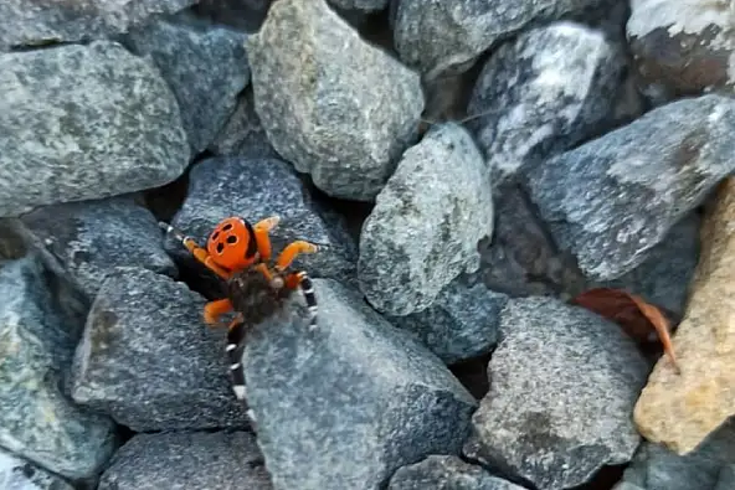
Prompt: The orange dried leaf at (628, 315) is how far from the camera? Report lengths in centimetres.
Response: 20.3 cm

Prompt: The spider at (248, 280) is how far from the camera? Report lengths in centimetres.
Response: 20.2 cm

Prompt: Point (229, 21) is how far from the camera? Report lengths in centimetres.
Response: 21.2 cm

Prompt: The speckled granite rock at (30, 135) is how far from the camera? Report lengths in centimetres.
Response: 19.9 cm

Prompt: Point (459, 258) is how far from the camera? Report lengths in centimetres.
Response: 20.2 cm

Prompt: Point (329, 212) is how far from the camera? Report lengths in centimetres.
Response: 21.0 cm

